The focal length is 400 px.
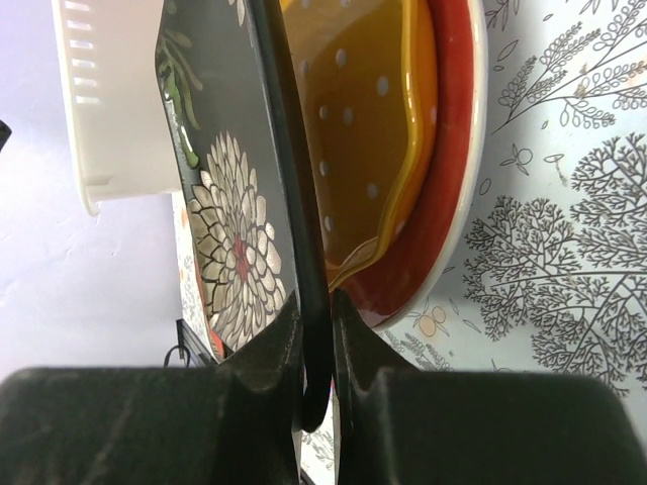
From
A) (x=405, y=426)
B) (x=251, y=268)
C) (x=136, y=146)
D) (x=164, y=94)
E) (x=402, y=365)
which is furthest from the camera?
(x=136, y=146)

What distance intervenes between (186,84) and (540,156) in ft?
0.658

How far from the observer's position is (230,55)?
6.93 inches

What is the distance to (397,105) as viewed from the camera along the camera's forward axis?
15.8cm

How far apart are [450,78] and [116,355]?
0.943 metres

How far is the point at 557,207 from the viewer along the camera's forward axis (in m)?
0.134

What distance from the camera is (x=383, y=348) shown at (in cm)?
9.0

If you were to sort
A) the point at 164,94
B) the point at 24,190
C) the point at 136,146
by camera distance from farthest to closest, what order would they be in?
the point at 24,190 > the point at 136,146 > the point at 164,94

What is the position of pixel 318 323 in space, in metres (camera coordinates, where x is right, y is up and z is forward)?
(-0.001, -0.021, 0.107)

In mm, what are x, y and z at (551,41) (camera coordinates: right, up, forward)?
(75, 68, 130)

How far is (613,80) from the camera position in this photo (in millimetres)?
116

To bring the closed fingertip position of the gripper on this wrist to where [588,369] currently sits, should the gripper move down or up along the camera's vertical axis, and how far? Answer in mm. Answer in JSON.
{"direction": "down", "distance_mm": 21}

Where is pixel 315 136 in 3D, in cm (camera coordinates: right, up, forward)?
(-0.4, 5.9, 21.4)

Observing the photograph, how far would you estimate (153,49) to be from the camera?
0.284 meters

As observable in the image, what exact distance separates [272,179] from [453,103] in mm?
74

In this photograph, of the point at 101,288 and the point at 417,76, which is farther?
the point at 101,288

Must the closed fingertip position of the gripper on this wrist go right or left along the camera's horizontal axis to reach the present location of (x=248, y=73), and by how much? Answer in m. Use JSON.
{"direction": "left", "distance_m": 0.030}

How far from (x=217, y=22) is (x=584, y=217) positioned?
16.9cm

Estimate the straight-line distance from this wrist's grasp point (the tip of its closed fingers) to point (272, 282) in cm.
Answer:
4.1

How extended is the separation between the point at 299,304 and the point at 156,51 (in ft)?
0.719

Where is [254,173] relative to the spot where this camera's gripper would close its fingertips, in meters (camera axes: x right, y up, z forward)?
(-0.030, 0.053, 0.032)

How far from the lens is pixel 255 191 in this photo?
0.605ft

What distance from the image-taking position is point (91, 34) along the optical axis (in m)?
0.259

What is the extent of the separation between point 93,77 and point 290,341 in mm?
262

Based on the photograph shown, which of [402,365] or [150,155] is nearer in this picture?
[402,365]

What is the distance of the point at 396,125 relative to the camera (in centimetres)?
16.0

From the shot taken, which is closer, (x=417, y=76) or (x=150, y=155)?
(x=417, y=76)
